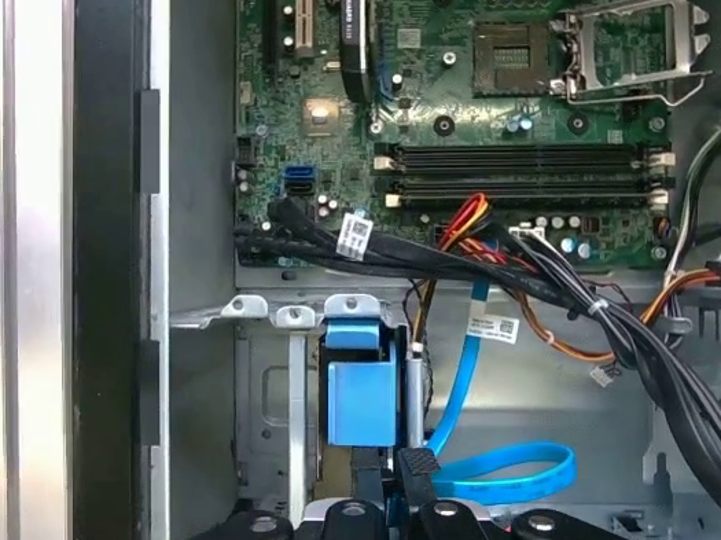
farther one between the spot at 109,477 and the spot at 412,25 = spot at 412,25
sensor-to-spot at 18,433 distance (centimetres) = 34.4
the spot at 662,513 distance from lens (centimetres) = 31.4
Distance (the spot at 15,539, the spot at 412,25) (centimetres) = 40.3
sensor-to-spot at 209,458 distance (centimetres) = 27.0
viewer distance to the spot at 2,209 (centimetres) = 34.4
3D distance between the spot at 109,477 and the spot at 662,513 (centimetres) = 30.3
